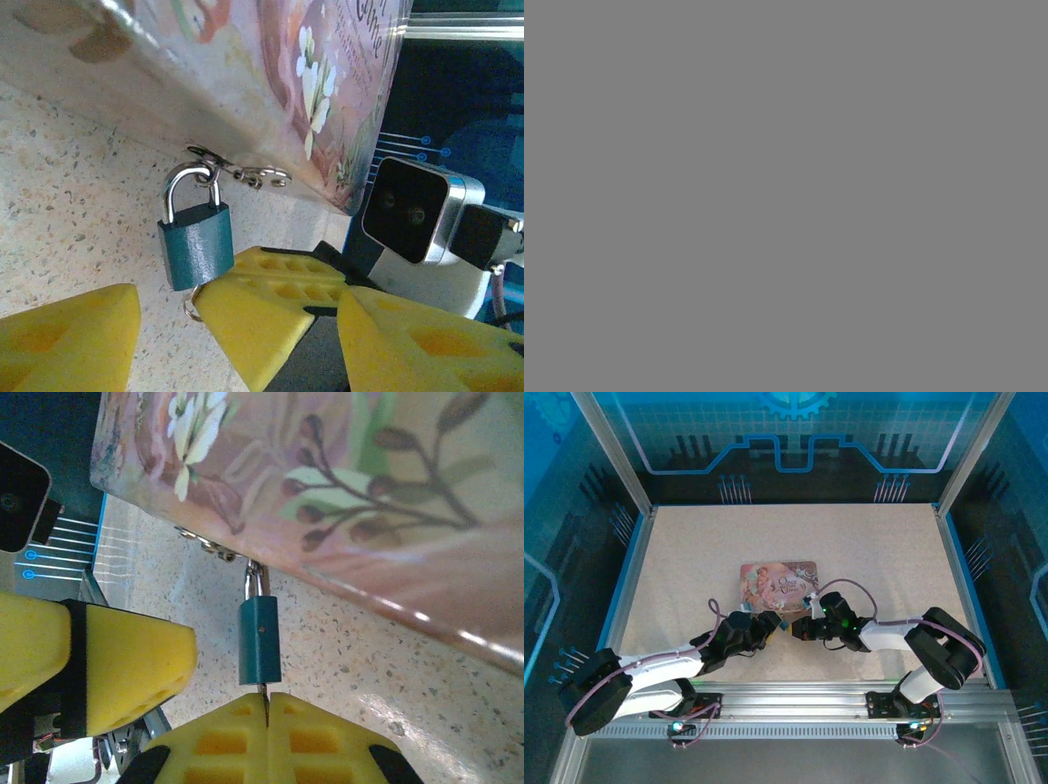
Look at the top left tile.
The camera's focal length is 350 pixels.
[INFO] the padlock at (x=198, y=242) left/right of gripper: Left
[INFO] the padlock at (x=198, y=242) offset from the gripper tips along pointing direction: 2.4 cm
